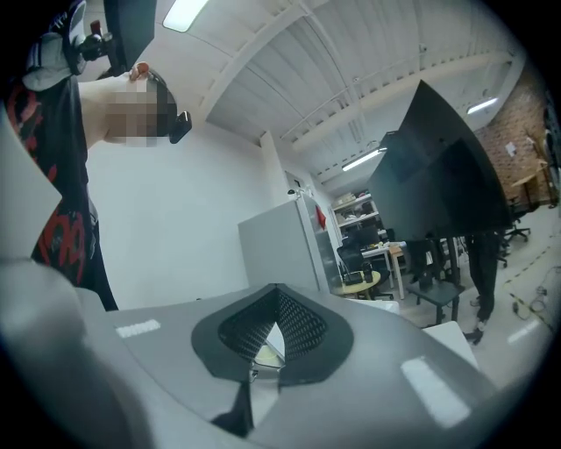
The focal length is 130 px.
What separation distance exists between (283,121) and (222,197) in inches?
59.20

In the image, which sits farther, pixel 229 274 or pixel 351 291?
pixel 351 291

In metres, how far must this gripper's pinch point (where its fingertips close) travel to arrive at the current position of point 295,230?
0.646

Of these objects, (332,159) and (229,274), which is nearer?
(229,274)

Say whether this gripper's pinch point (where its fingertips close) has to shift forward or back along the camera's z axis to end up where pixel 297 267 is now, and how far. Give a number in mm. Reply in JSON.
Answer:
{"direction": "forward", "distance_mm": 611}

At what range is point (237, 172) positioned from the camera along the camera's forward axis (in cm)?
132.8

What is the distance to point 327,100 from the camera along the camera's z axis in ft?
4.635

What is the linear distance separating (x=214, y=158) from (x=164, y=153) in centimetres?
46.4

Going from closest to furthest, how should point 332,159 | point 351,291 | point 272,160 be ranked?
point 351,291 < point 272,160 < point 332,159

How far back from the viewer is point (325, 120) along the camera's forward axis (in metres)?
1.758

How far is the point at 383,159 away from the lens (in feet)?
2.798

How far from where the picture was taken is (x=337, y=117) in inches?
64.18

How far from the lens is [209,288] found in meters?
0.760

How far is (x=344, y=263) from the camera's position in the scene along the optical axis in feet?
6.758

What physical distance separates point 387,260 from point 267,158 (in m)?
2.611

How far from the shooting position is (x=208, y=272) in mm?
800

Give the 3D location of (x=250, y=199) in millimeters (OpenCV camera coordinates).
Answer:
(-303, -204, 1330)

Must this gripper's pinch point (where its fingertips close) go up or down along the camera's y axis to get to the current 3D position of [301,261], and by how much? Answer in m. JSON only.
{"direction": "down", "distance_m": 0.182}

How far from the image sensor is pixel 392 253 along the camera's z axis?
59.82 inches

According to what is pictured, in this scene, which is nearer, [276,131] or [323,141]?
[276,131]

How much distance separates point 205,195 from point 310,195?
0.856 m

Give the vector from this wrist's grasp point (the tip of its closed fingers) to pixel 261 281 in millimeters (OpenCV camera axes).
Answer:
(-115, 361, 728)

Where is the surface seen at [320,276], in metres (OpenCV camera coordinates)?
(0.209, 0.295, 0.634)

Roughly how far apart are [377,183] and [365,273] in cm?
86.0

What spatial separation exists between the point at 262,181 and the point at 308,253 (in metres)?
1.148

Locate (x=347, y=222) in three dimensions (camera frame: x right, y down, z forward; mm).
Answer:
(1585, 69, 2896)

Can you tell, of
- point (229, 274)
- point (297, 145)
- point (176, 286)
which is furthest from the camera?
point (297, 145)
